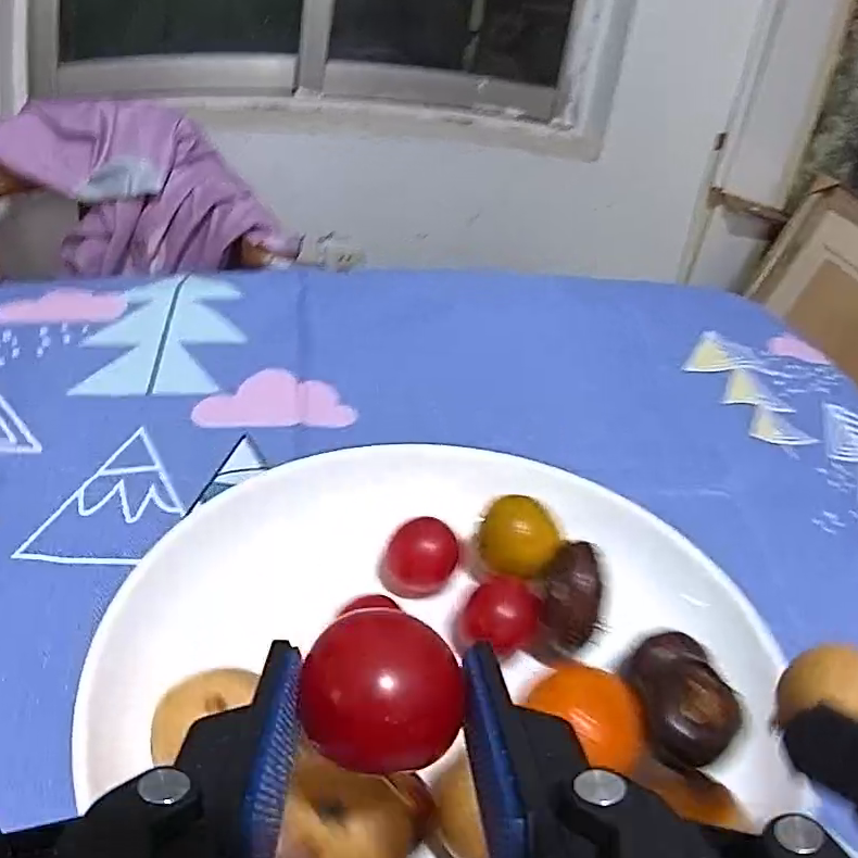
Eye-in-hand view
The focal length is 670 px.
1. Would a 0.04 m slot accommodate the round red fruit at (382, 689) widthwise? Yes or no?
Yes
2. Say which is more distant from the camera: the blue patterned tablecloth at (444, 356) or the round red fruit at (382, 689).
blue patterned tablecloth
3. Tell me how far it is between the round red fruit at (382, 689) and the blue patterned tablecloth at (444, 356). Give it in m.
0.329
